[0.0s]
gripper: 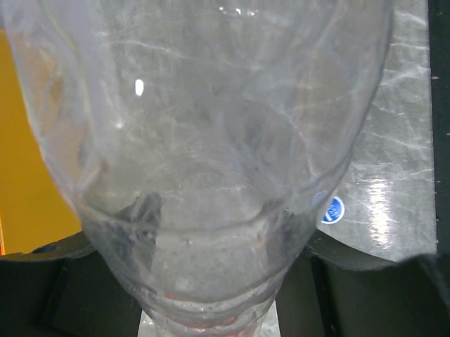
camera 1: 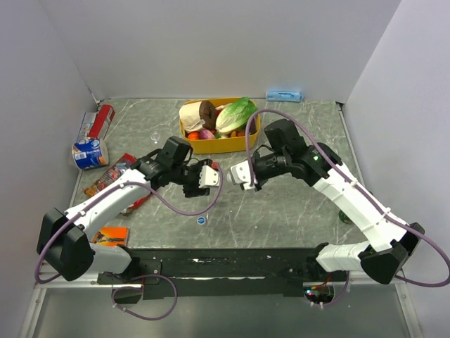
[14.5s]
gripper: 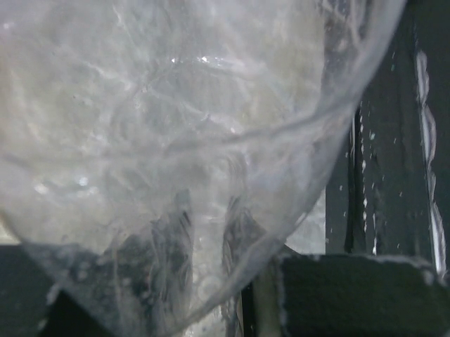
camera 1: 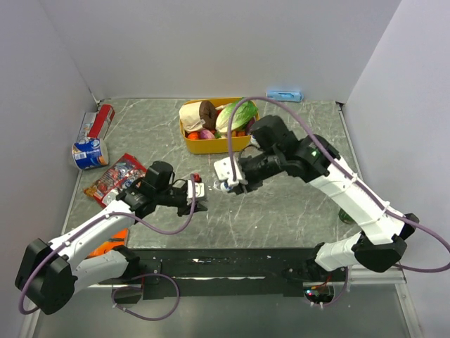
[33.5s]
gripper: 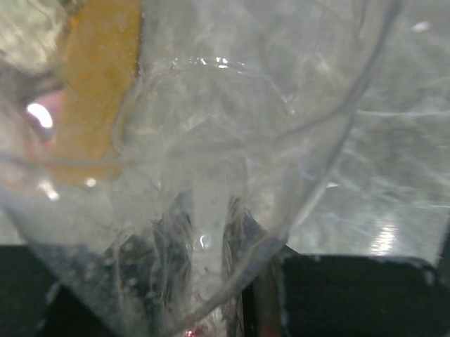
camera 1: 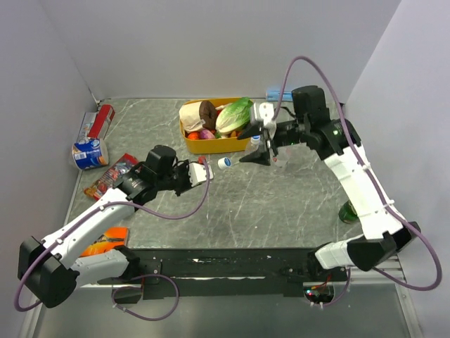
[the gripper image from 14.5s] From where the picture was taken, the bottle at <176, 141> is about 29.2 centimeters away.
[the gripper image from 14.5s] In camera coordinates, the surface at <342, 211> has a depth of 27.3 centimeters.
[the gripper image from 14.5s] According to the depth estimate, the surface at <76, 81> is 32.3 centimeters from the camera.
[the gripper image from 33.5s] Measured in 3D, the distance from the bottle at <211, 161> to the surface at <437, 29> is 26.6 centimeters.
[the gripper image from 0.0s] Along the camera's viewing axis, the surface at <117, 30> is 30.2 centimeters out.
